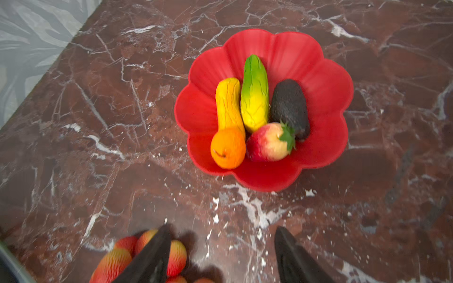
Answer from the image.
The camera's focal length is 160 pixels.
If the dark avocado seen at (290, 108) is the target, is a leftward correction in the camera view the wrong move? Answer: Yes
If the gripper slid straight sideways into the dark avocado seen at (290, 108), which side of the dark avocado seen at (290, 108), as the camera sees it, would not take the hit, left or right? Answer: Right
